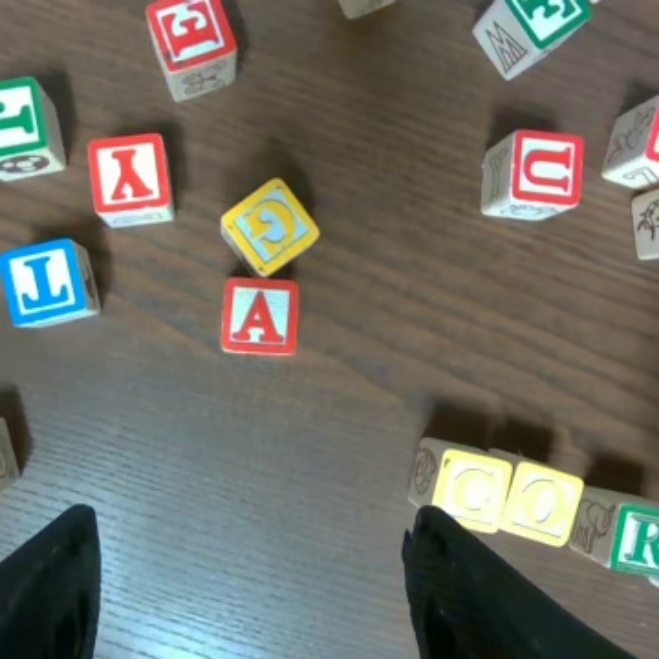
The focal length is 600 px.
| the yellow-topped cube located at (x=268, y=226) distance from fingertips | 16.4 centimeters |
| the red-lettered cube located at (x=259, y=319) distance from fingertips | 15.0 centimeters |
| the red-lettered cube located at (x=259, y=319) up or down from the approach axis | down |
